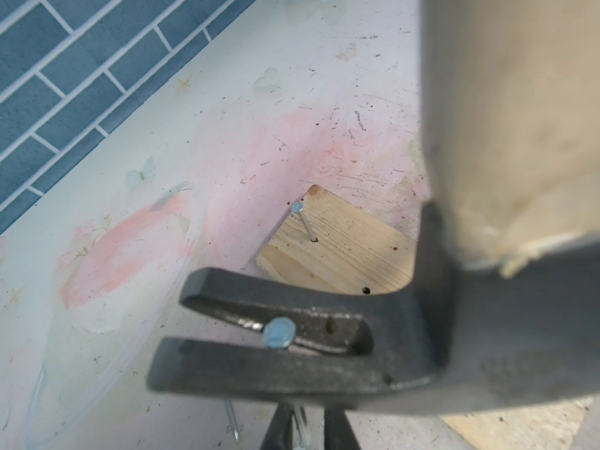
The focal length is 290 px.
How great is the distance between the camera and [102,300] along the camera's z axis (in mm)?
294

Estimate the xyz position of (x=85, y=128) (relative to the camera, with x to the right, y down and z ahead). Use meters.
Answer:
(-0.304, -0.128, 0.425)

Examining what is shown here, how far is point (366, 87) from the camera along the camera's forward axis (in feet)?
1.048

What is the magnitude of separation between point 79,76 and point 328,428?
1.618 ft

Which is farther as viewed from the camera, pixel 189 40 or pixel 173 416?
pixel 189 40

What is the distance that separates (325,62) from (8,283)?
17.62 inches

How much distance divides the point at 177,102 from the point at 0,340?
1.063ft

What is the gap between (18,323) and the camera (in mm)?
312

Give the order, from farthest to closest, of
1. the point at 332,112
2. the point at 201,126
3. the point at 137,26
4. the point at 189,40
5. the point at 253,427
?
1. the point at 189,40
2. the point at 137,26
3. the point at 201,126
4. the point at 332,112
5. the point at 253,427

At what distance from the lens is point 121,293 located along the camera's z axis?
29.0 centimetres

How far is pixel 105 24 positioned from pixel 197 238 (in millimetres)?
309

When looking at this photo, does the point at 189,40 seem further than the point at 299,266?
Yes

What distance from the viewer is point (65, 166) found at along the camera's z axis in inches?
16.84

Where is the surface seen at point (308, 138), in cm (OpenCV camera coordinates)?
(0.9, -8.5, 31.1)

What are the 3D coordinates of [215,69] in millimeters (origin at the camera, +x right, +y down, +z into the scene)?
(-115, -199, 410)

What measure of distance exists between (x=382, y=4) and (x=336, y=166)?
0.233 m

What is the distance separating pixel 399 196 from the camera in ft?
0.828

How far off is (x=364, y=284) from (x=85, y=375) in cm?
26.7

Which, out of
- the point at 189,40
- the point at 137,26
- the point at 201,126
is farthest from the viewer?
the point at 189,40

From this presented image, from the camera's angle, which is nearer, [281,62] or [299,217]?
[299,217]

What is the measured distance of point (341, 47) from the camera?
36.0 centimetres

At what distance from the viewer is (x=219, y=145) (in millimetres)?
345

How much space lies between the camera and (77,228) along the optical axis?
0.350 m
